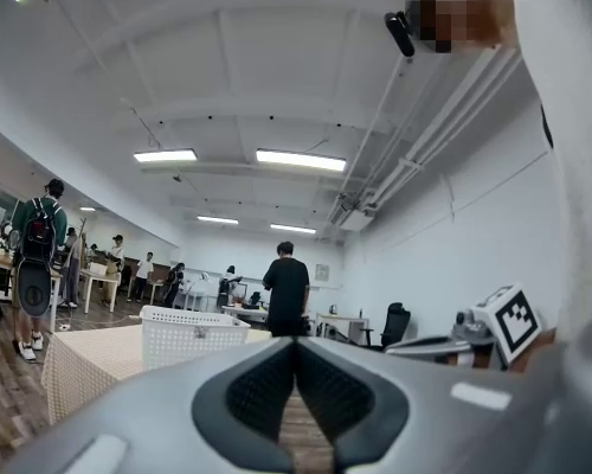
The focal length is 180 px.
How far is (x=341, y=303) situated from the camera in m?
5.07

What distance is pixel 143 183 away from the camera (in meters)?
3.54

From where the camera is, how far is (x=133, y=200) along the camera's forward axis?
10.681 feet

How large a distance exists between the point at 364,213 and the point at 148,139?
4588 mm

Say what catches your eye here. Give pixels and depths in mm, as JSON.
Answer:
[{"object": "basket", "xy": [193, 333], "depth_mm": 434}]

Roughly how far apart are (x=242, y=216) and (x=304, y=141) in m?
3.29

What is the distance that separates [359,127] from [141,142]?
412.5 cm

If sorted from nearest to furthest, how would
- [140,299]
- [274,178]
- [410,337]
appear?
[410,337] < [274,178] < [140,299]

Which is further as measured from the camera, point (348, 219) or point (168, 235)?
point (168, 235)

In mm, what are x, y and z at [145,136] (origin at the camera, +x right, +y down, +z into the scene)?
(-2927, -2025, 2614)

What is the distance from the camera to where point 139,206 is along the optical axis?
3.48m

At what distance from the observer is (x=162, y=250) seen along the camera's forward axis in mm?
4903

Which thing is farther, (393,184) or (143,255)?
(143,255)

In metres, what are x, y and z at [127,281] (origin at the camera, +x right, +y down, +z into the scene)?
(-5.447, 1.371, 4.312)

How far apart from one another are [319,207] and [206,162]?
2.87m

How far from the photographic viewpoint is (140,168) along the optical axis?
3.33 m

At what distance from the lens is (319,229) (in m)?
5.26

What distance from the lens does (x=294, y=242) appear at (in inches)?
220.91
